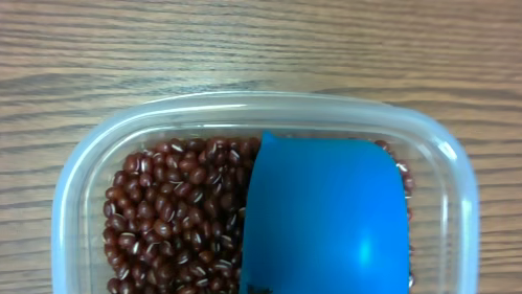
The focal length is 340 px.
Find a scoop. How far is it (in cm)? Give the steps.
Location: (325, 228)
Endpoints: (243, 242), (407, 254)
Span in the image = √((407 - 243)² + (254 - 242)²) = 164 px
True span ≈ 4.9 cm
Depth = focal length × true span / span in the image = 340 × 4.9 / 164 = 10.2 cm
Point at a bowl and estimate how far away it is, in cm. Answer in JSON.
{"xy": [228, 114], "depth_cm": 12.3}
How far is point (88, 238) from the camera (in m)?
0.13
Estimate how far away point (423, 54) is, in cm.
20.4
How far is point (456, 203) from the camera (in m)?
0.13
